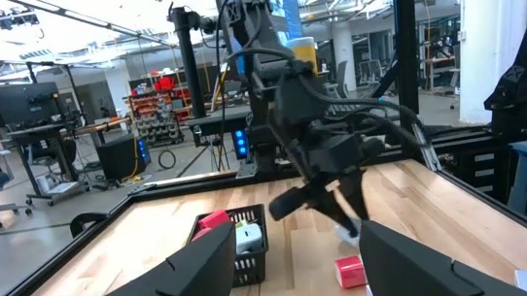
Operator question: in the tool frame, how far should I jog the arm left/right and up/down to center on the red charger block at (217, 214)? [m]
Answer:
left by 0.095 m, then down by 0.166 m
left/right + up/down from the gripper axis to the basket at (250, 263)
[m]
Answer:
left by 0.037 m, then down by 0.177 m
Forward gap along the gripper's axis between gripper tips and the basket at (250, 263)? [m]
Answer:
0.233 m
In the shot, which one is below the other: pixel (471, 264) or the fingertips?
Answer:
pixel (471, 264)
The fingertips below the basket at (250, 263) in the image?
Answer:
no
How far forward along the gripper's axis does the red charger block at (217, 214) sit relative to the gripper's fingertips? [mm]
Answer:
343 mm
